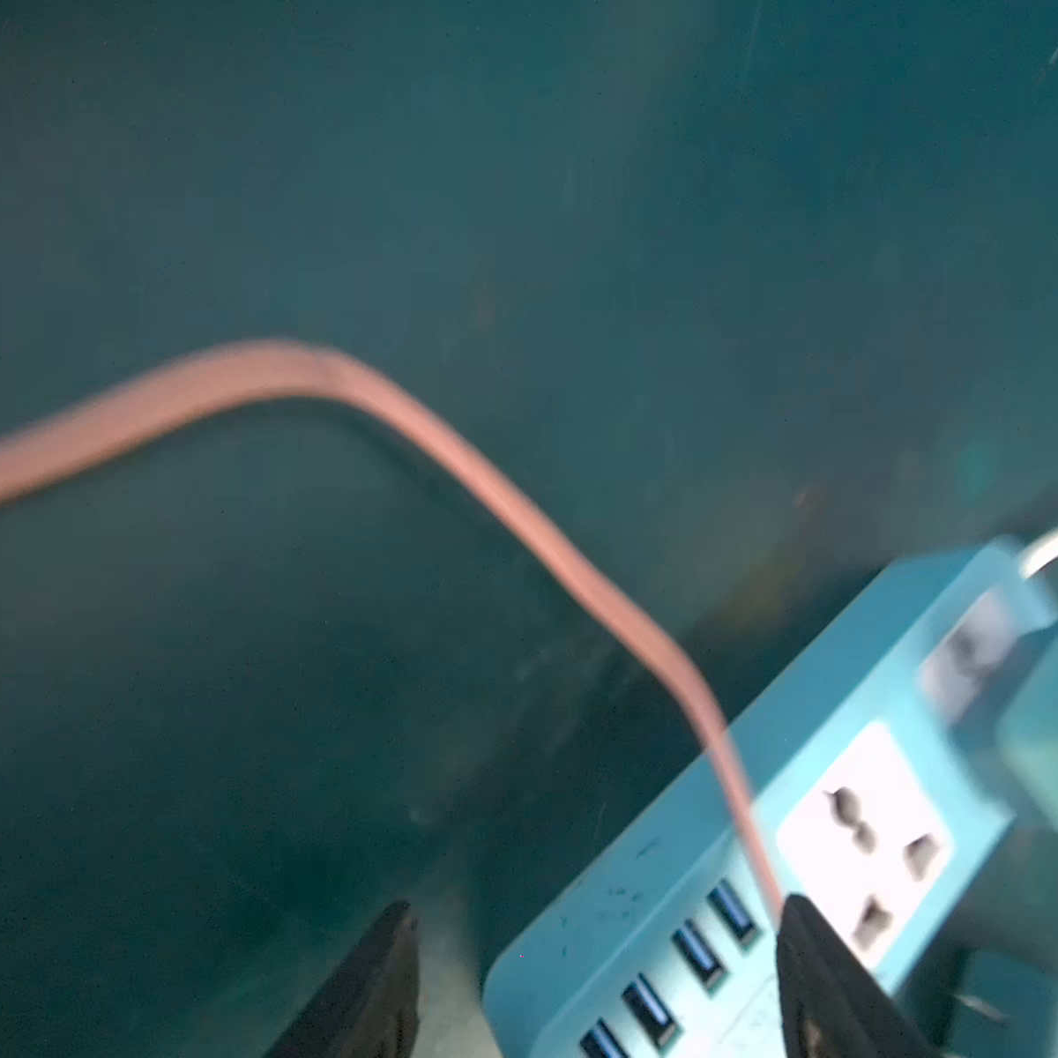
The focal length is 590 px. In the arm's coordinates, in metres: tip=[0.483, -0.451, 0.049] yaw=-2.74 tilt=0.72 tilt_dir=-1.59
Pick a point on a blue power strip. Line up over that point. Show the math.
Blue power strip: pixel (640, 967)
Where the gripper would land: (546, 857)
Error right in the image ≈ 0.011 m
Error up in the image ≈ -0.012 m
Image right, in the arm's axes = (cos(yaw), sin(yaw)) = (cos(-2.74), sin(-2.74)) = (-0.920, -0.391)
Image up, in the arm's axes = (-sin(yaw), cos(yaw)) = (0.391, -0.920)
Move = error right × image right + error up × image up = 0.011 × (-0.920, -0.391) + (-0.012) × (0.391, -0.920) = (-0.015, 0.007) m
New position = tip + move = (0.483, -0.451) + (-0.015, 0.007) = (0.468, -0.444) m
Length of the move = √((-0.015)² + 0.007²) = 0.017 m
Lined up before the move (within 0.02 m)? 0.017 < 0.02, so yes
